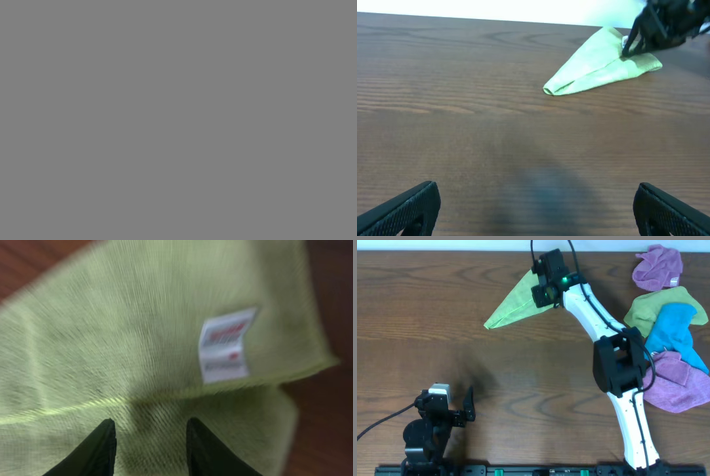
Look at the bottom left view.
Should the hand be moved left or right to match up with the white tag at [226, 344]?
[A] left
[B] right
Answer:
B
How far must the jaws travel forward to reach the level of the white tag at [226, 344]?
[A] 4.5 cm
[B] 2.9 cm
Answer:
A
